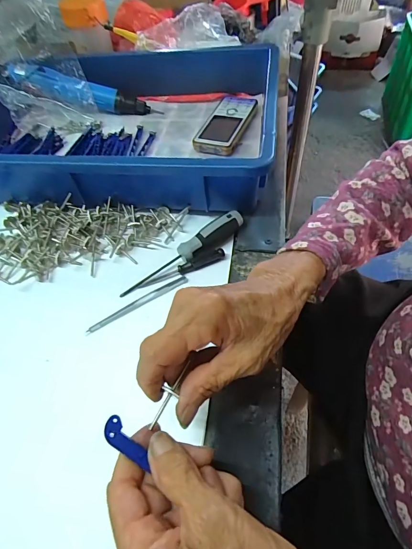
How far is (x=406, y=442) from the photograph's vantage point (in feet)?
0.79

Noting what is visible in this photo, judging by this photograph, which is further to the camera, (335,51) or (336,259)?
(335,51)

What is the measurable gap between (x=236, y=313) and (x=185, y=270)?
0.16m

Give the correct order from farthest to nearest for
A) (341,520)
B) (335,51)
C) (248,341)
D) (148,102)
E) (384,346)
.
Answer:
(335,51)
(148,102)
(341,520)
(384,346)
(248,341)

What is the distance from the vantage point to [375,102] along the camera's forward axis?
75.91 inches

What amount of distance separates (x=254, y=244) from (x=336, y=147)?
62.65 inches

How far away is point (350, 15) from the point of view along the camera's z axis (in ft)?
7.19

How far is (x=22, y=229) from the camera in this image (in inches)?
15.37

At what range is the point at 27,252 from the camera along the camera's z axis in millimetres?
371

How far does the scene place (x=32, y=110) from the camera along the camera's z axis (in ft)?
1.73

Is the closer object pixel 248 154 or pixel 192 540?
pixel 192 540

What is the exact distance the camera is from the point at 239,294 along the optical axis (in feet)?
0.67

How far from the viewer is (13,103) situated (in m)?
0.52

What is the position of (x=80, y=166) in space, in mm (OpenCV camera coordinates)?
(-131, -113, 353)

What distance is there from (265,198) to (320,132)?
1.59 m

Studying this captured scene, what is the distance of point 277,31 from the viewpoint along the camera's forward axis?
66.0 cm

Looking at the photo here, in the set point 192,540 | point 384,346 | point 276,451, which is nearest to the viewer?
point 192,540

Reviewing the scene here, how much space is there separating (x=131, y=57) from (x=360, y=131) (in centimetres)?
160.0

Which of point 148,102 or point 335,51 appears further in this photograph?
point 335,51

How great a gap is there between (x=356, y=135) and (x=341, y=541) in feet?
6.09

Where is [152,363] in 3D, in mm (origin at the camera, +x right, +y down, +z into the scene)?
(-30, 49, 187)

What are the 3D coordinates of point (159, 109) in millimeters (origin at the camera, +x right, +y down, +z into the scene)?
(-76, -270, 553)

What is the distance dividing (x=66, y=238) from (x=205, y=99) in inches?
13.31
